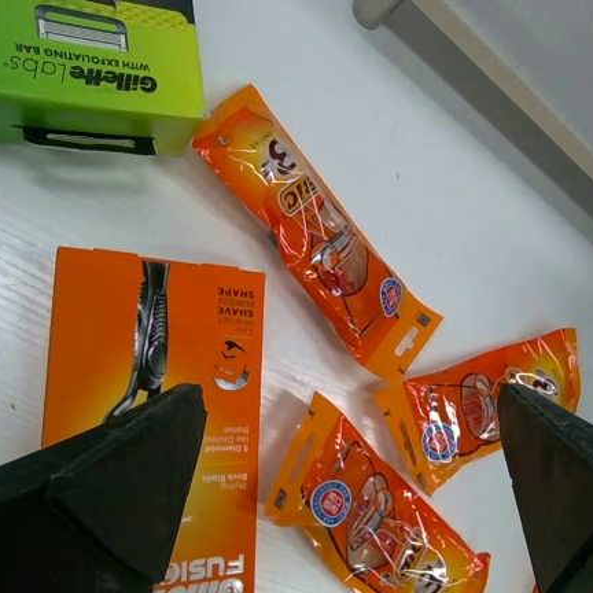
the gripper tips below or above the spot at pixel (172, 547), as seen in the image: above
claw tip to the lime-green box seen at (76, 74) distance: 7.4 in
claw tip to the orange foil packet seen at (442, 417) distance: 8.3 in
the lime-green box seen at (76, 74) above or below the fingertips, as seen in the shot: above
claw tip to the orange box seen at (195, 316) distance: 5.7 in
